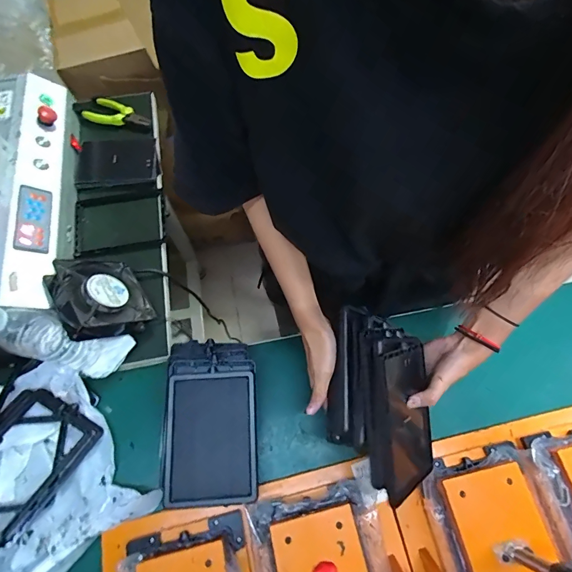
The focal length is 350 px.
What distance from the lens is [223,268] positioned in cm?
146.5

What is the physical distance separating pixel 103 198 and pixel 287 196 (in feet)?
1.742

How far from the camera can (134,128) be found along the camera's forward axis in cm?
73.2

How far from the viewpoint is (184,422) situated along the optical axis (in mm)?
475

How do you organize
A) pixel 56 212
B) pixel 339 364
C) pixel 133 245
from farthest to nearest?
pixel 133 245, pixel 56 212, pixel 339 364

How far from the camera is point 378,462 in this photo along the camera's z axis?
15.32 inches

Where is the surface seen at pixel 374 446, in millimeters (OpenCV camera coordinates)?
(100, 181, 395)

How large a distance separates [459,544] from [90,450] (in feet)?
1.680

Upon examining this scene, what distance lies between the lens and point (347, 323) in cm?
45.3

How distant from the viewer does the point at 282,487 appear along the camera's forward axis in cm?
48.5

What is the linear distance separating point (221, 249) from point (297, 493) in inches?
44.25

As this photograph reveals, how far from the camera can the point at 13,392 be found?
1.651 feet

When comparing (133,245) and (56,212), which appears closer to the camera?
(56,212)

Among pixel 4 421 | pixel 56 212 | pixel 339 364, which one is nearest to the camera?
pixel 339 364

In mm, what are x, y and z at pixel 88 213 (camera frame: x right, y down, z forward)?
(-373, -136, 665)

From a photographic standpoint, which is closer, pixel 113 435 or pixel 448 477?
pixel 448 477

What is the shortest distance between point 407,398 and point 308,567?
0.231 meters

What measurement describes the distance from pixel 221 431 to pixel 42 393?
0.918ft

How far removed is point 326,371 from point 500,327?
0.726 feet

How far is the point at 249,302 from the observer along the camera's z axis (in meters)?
1.457

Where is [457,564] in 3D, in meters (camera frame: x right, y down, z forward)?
(0.212, 0.344, 0.434)

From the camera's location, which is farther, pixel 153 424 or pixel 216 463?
pixel 153 424

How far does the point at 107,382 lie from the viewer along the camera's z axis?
0.562 metres
